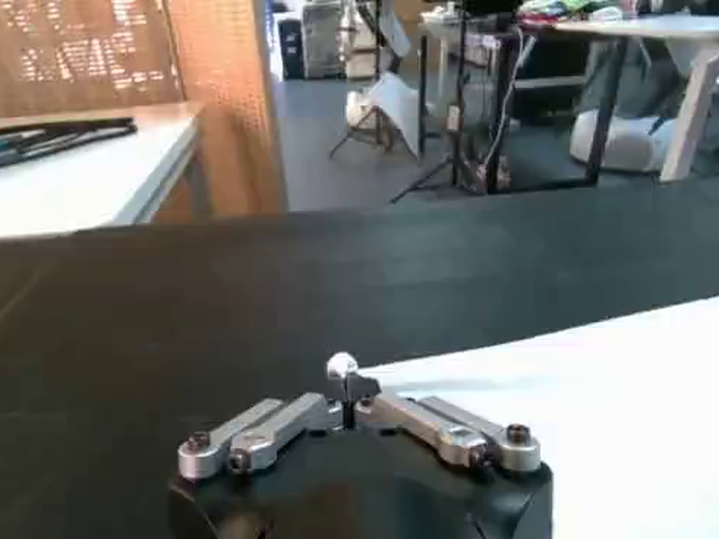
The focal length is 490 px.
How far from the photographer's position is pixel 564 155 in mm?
2944

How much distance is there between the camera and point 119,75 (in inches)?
38.10

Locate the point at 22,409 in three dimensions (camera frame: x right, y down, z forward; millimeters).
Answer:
(-160, 66, 216)

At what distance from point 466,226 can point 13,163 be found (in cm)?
57.2

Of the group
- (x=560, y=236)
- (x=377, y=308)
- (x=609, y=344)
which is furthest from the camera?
(x=560, y=236)

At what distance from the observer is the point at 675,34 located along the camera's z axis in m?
1.390

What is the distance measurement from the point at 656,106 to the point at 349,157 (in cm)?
167.8

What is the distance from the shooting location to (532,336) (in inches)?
10.01

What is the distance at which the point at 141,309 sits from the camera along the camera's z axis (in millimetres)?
288

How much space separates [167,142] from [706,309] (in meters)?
0.618

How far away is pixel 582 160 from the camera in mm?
2760

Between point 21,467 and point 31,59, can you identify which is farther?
point 31,59

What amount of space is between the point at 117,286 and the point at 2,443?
0.433 feet

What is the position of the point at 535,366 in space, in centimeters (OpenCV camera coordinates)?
(8.3, 4.6, 23.4)

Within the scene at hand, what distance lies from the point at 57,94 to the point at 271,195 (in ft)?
1.770

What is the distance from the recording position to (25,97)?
3.176 ft

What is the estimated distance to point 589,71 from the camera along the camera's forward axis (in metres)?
3.493

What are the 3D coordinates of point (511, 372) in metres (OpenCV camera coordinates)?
(0.071, 0.048, 0.230)

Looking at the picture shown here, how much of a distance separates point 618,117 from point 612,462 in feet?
9.468

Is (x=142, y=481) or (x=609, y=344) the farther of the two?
(x=609, y=344)

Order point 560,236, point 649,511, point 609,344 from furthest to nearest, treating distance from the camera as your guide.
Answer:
point 560,236 > point 609,344 > point 649,511

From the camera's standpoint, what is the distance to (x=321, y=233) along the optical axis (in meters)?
0.372

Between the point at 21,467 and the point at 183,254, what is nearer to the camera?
the point at 21,467
